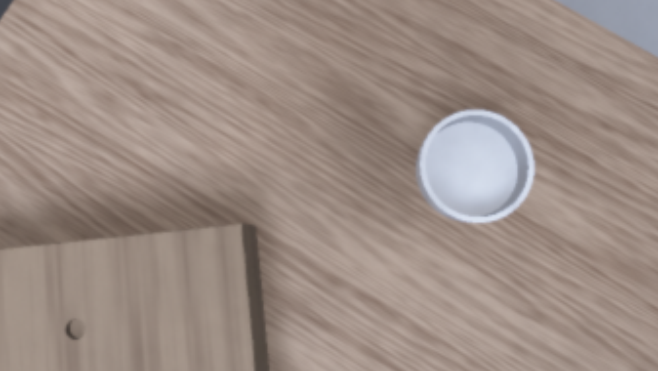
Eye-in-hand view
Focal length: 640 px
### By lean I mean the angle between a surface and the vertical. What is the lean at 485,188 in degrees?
roughly 90°

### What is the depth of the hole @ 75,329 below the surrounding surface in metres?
roughly 0.004 m

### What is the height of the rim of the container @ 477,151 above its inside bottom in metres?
roughly 0.016 m

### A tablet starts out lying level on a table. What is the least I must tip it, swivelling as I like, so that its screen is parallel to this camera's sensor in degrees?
roughly 5°

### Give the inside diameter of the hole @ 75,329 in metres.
roughly 0.008 m

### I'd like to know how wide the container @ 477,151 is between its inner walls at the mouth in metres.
roughly 0.046 m

